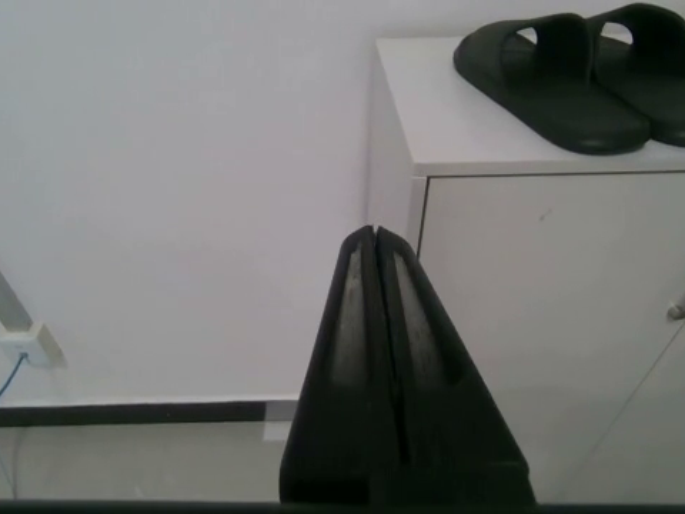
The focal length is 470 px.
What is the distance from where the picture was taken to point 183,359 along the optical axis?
0.777 meters

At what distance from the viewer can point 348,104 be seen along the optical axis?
514mm

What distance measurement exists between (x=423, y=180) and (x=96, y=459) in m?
0.858

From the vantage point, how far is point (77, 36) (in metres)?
0.459

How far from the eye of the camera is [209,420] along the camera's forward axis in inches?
34.54

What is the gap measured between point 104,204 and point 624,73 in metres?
0.560

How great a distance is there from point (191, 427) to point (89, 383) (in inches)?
7.94

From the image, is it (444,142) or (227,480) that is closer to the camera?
(444,142)

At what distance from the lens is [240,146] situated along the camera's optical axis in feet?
1.771

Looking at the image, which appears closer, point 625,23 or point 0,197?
point 625,23

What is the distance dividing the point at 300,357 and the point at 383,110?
48.7cm

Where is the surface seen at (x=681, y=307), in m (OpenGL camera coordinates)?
(0.263, -0.039, -0.364)

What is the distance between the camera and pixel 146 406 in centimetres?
84.1

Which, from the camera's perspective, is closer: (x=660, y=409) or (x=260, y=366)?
(x=660, y=409)

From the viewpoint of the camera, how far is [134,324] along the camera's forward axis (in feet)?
2.351

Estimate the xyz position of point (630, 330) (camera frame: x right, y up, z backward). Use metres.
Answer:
(0.235, -0.060, -0.384)

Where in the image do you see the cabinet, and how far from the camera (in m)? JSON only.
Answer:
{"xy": [552, 271], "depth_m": 0.329}

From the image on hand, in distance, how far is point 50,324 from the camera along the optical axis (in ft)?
2.321
